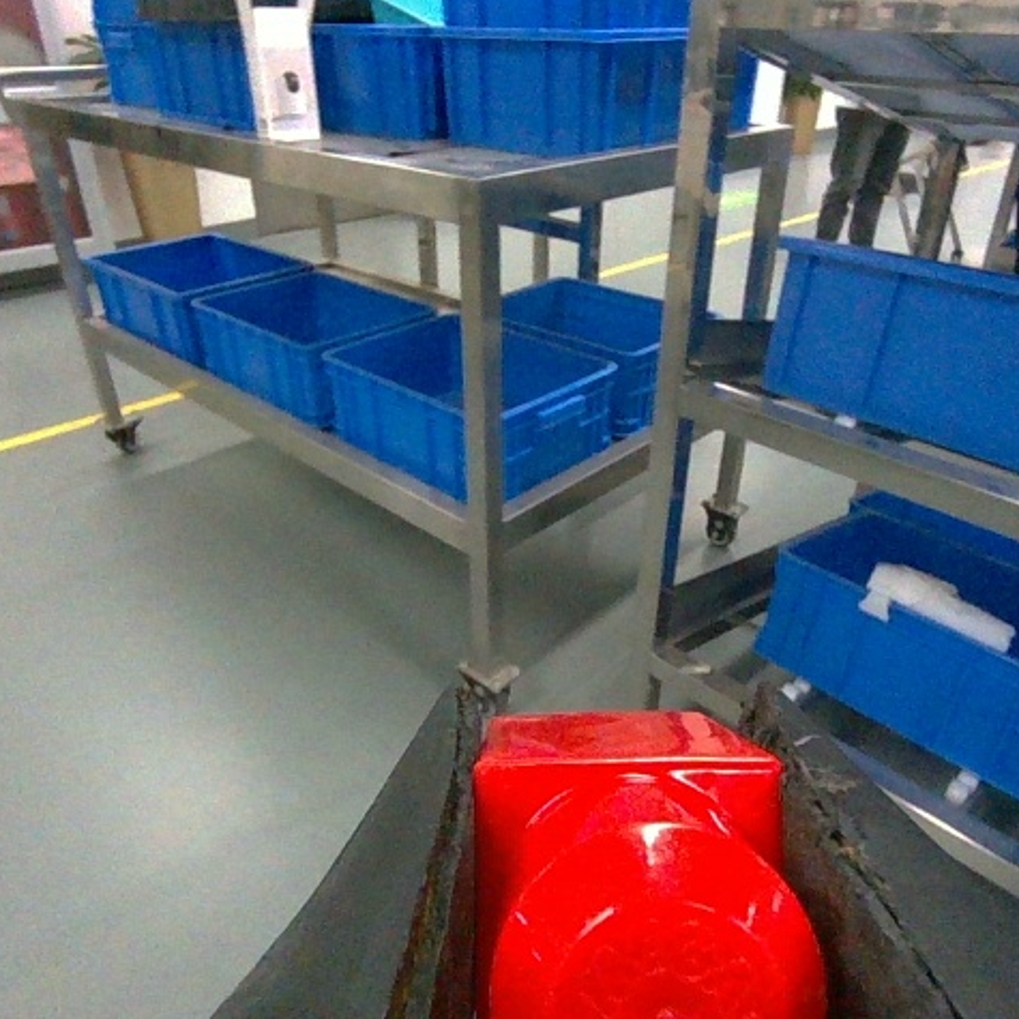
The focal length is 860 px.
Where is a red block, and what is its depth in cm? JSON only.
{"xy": [638, 899], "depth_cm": 6.7}
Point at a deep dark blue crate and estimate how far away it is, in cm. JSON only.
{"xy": [595, 320], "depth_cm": 189.7}
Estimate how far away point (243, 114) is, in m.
1.58
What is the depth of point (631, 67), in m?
1.25
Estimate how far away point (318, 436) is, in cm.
160.0
